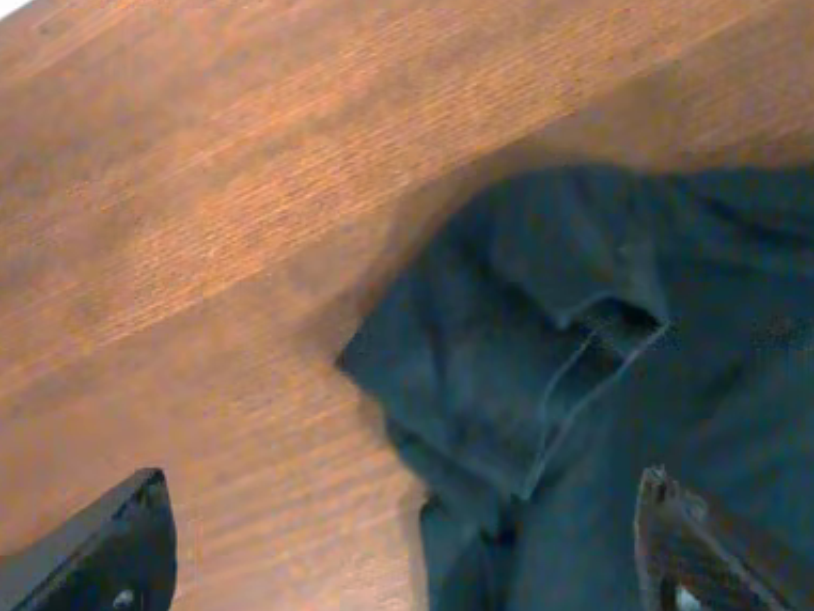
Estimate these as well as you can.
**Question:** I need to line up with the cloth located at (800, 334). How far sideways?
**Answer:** right 13.2 cm

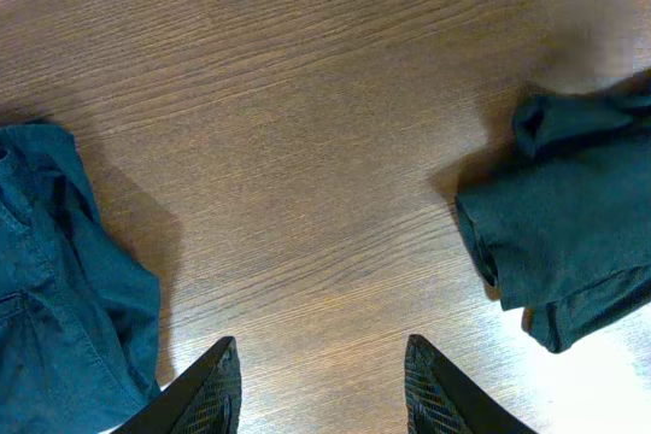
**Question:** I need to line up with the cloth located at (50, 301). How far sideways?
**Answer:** left 19.1 cm

